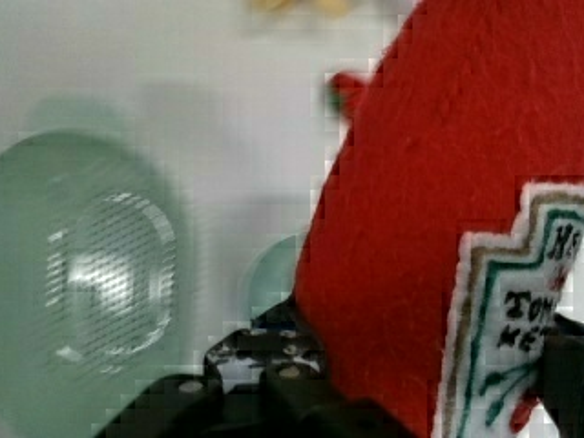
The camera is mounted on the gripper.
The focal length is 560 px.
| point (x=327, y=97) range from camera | 478 mm |
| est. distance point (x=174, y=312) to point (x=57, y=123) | 183 mm |
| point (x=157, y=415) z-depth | 95 mm |
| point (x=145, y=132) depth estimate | 468 mm |
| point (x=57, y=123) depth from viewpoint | 465 mm |
